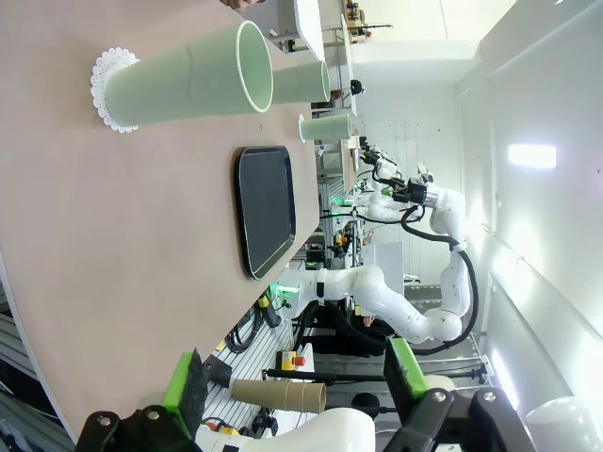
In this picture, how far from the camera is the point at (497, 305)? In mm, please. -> 3656
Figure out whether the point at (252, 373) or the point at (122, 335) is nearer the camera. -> point at (122, 335)
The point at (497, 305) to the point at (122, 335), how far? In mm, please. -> 4299
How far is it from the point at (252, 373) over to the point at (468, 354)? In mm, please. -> 3964
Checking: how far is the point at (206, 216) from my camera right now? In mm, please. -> 498
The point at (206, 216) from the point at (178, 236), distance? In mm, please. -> 78
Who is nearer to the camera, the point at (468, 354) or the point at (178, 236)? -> point at (178, 236)
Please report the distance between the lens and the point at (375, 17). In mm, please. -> 3514
